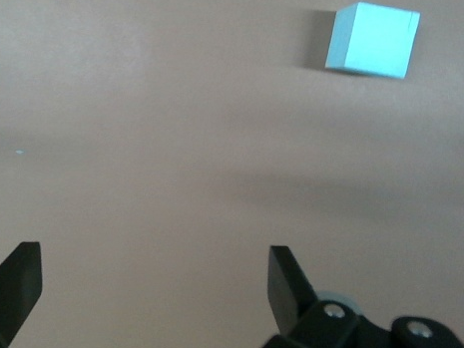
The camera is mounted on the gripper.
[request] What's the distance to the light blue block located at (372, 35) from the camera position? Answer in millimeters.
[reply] I'd estimate 365 millimeters.
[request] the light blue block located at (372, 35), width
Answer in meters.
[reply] About 0.077 meters, judging by the image.
